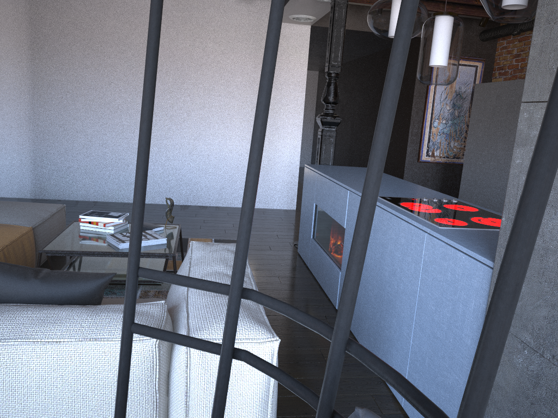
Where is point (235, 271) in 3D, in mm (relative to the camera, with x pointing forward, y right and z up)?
(437, -40, -54)

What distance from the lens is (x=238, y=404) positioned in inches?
52.4

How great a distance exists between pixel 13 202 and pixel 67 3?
2962mm

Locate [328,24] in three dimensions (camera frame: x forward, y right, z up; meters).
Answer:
(6.23, 0.64, 2.42)

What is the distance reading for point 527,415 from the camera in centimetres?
134

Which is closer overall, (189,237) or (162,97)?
(189,237)

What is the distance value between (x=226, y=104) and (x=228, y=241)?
7.41 ft

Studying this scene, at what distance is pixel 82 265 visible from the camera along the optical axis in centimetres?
317

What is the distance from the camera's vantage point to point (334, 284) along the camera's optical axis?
330cm

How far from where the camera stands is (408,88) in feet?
22.2

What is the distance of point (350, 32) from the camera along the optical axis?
21.4ft

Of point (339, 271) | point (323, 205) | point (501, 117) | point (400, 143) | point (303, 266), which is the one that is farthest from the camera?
point (400, 143)

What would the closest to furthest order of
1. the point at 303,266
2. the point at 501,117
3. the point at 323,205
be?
the point at 323,205
the point at 303,266
the point at 501,117

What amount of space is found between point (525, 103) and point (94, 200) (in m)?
5.73

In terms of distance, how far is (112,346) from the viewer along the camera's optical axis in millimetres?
1283

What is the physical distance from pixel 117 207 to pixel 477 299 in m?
5.11

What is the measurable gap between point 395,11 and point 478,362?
9.28ft

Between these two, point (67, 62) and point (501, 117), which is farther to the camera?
point (67, 62)

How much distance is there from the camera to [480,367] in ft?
0.78

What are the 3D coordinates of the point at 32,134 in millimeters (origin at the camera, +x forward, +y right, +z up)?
(5955, -3032, 955)

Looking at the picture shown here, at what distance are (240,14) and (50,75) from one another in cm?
243

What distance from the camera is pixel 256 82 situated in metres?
6.24
